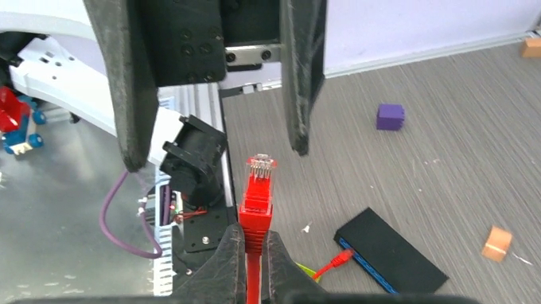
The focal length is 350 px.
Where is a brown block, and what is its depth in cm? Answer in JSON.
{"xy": [498, 243], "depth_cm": 46.0}
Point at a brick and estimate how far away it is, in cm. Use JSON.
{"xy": [540, 48], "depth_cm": 64.2}
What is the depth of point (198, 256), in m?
0.506
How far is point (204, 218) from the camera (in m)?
0.533
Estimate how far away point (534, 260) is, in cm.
45.7
